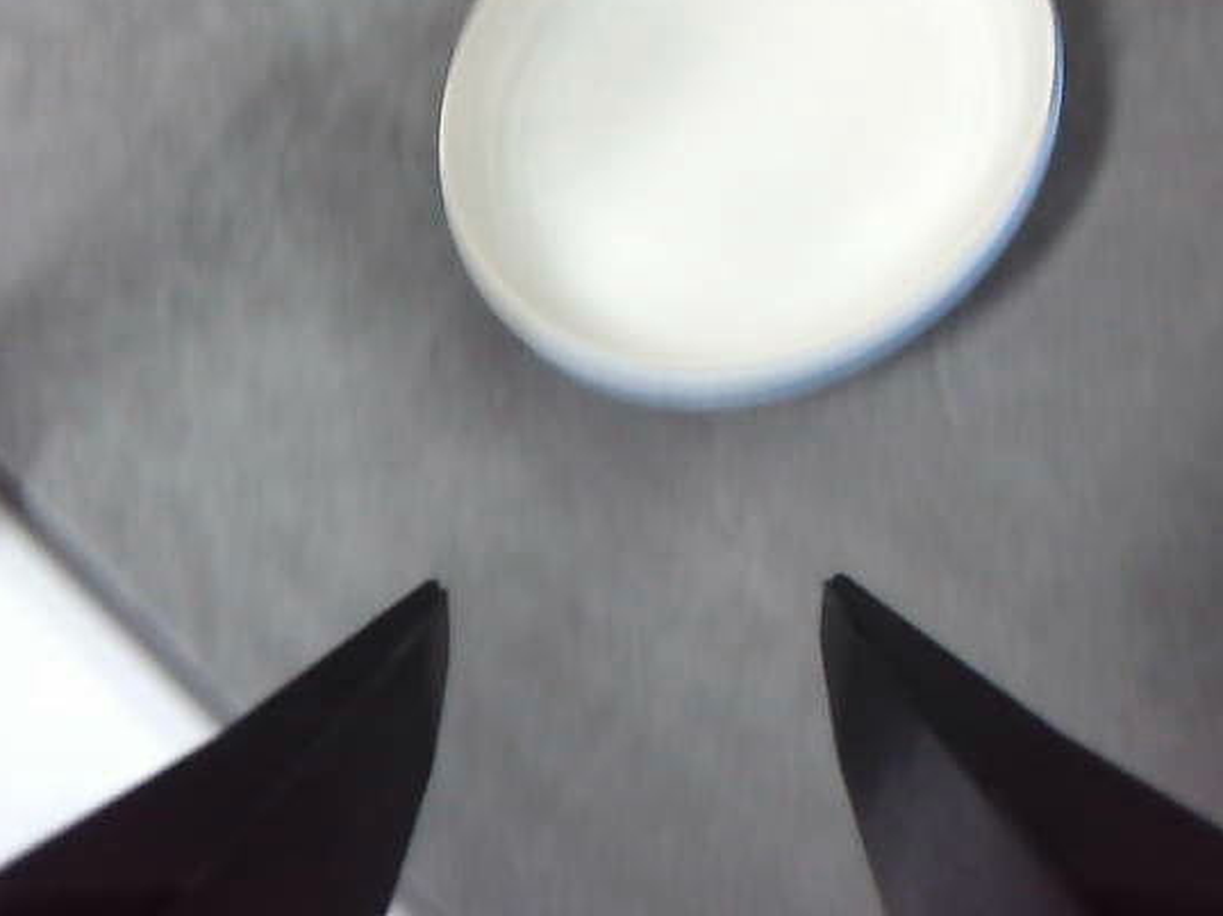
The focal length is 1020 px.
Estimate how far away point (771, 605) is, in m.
0.306
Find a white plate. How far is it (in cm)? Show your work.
Pixel: (755, 85)
Edge pixels: (442, 115), (1055, 115)
Span in the image = 1055 - 442 = 613 px
Real span ≈ 20.7 cm
Distance = focal length * real span / span in the image = 1020 * 20.7 / 613 = 34.4 cm
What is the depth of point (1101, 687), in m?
0.265
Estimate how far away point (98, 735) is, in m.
0.390
